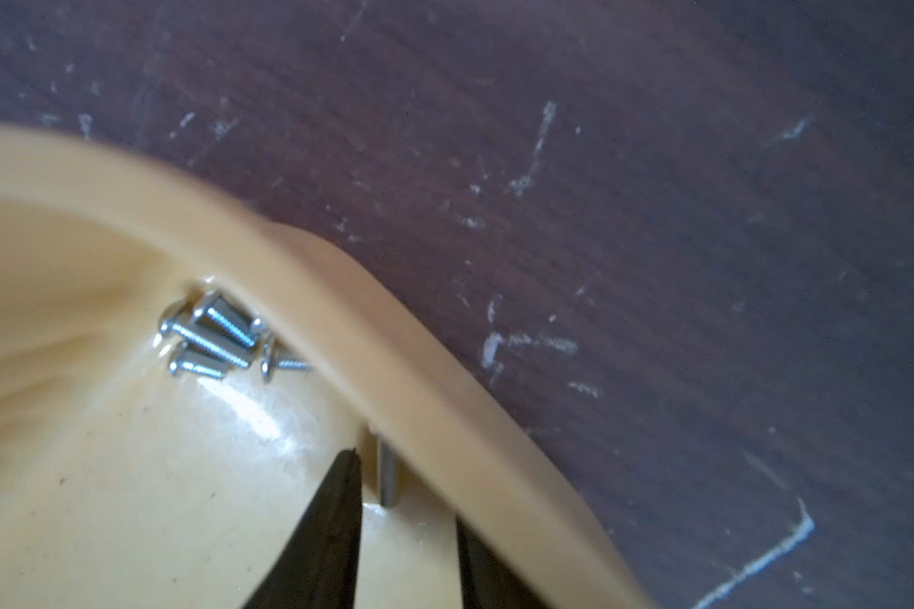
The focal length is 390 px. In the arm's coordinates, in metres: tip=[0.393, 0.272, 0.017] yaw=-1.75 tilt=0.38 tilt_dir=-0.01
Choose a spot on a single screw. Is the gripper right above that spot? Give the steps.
Single screw: at (388, 476)
Where the gripper would land: (403, 471)
Error right in the picture ~ -0.004 m
Error up in the picture ~ -0.001 m
Picture right, in the arm's axes = (cos(yaw), sin(yaw)) = (cos(-1.75), sin(-1.75)) = (-0.178, -0.984)
Picture up, in the arm's axes = (-sin(yaw), cos(yaw)) = (0.984, -0.178)
Move = error right * picture right + error up * picture up = -0.004 * (-0.178, -0.984) + (-0.001) * (0.984, -0.178) = (0.000, 0.004) m
Target = tip + move = (0.393, 0.272) + (0.000, 0.004) = (0.393, 0.276) m
Length of the move = sqrt(0.000**2 + 0.004**2) = 0.004 m
Lined up (within 0.02 m)? 0.004 < 0.02, so yes
